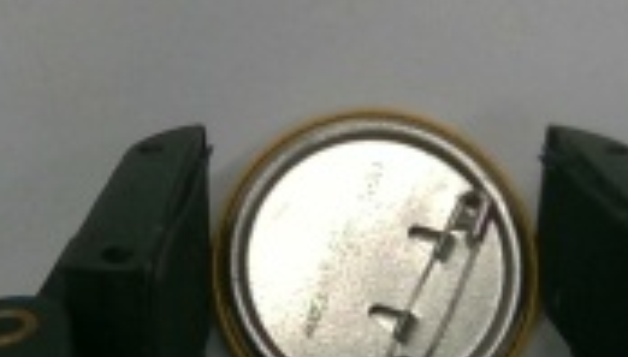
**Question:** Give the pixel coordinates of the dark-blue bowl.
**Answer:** The camera can't see the dark-blue bowl from here.

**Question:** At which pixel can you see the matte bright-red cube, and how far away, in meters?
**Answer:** No matte bright-red cube in view, so I can't say.

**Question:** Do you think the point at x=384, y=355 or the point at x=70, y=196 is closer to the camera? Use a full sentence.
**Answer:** In the comparison between the point at x=384, y=355 and the point at x=70, y=196, the closer to the camera is the point at x=384, y=355.

